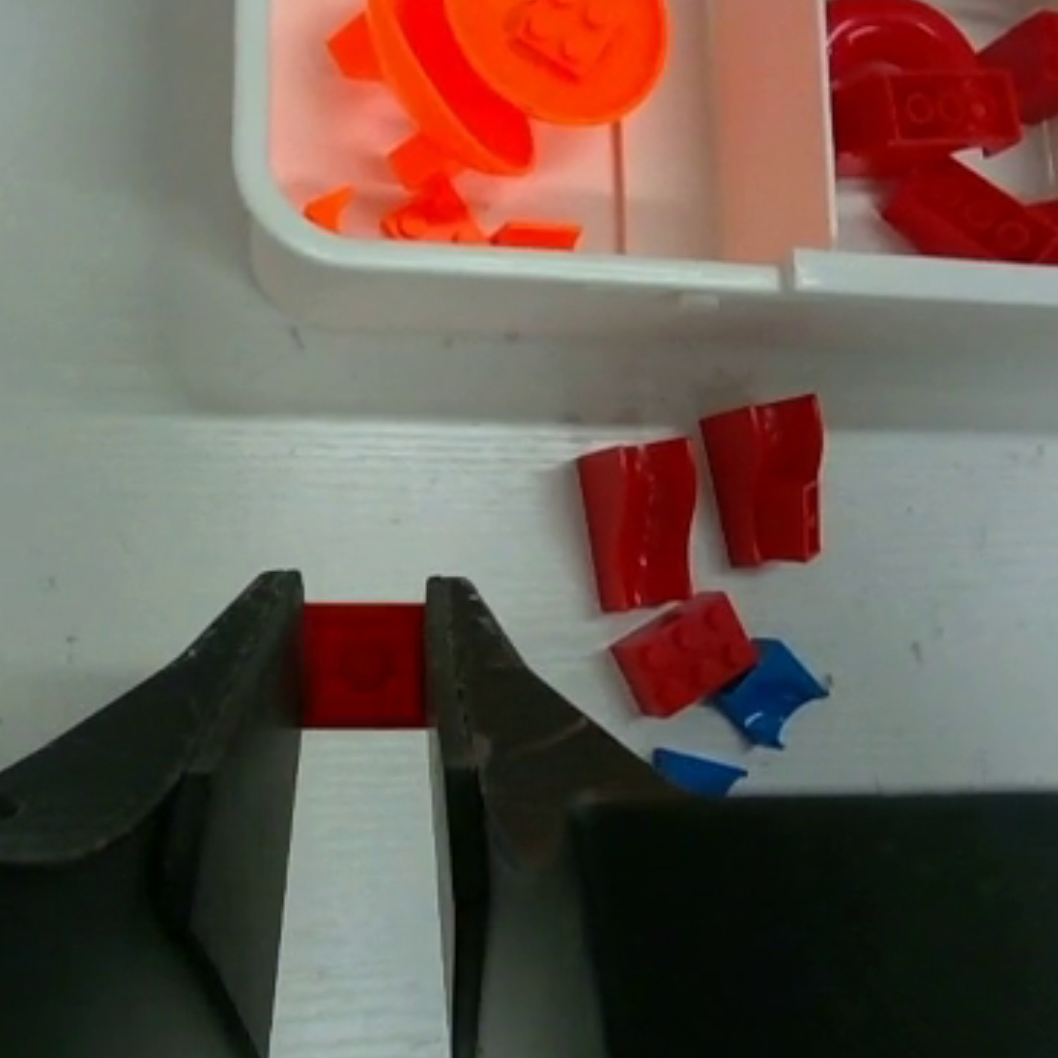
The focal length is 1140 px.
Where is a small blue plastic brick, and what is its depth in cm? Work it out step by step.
Position in the image: (778, 685)
Edge pixels: (736, 729), (796, 662)
Span in pixels = √((796 − 736)² + (729 − 662)²) = 90 px
True span ≈ 1.8 cm
Depth = focal length × true span ÷ span in pixels = 1140 × 1.8 ÷ 90 = 22.8 cm
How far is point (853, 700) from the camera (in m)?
0.238
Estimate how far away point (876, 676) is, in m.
0.240
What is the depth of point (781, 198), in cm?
21.3
